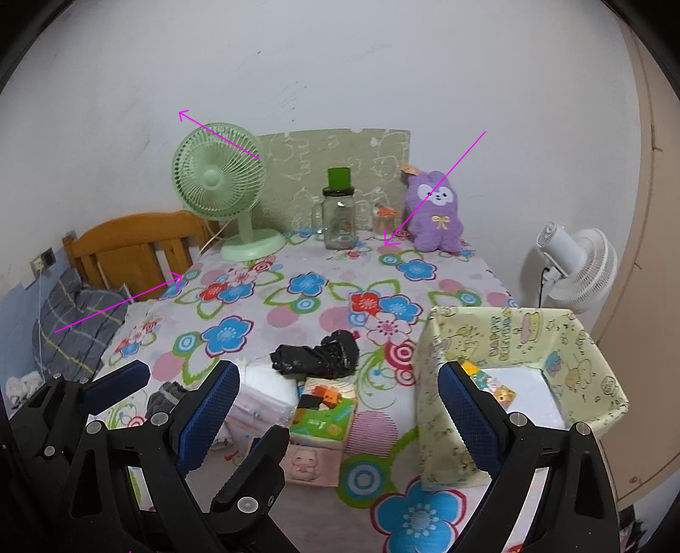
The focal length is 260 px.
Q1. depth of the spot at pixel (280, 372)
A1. about 26.5 centimeters

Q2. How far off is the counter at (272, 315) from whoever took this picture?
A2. about 40.8 centimeters

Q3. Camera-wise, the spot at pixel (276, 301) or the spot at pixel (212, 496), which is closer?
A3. the spot at pixel (212, 496)

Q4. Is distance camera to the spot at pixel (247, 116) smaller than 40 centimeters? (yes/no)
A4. no

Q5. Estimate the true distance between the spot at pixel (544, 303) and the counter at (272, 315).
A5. about 78.2 centimeters

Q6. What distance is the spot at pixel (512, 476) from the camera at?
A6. about 4.4 centimeters

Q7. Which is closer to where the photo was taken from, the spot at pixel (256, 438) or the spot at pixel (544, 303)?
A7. the spot at pixel (256, 438)

